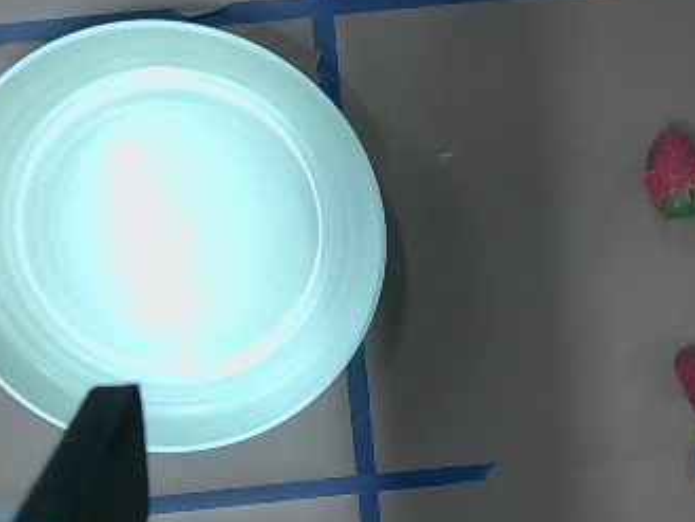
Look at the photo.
**Please determine how far apart pixel (87, 125) and pixel (324, 288) are.
(A) 208 mm
(B) 130 mm**
B

**Based on this photo, what's the distance between pixel (653, 60) and pixel (366, 284)?
(A) 87 mm
(B) 318 mm
(C) 609 mm
(D) 166 mm**
D

**Tell me how far into the scene pixel (366, 284) sits, measured from the camera.
(A) 659 mm
(B) 214 mm
(C) 453 mm
(D) 311 mm**
C

**Find the real distance, not the image one, between pixel (377, 231) and pixel (77, 161).
(A) 139 mm
(B) 54 mm
(C) 34 mm
(D) 87 mm**
A

